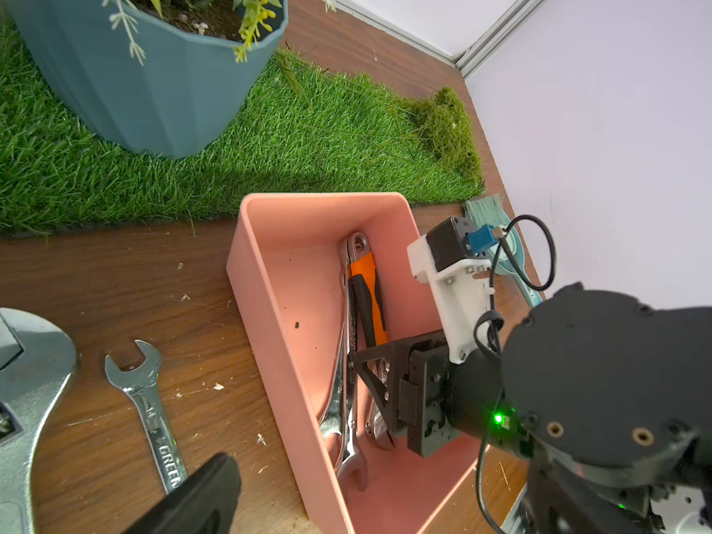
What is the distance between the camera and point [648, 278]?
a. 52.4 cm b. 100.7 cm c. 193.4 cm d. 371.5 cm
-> a
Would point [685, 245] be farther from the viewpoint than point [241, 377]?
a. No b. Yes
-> b
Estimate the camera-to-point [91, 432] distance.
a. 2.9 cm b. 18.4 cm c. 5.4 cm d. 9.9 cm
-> b
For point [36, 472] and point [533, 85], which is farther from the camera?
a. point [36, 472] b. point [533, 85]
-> b
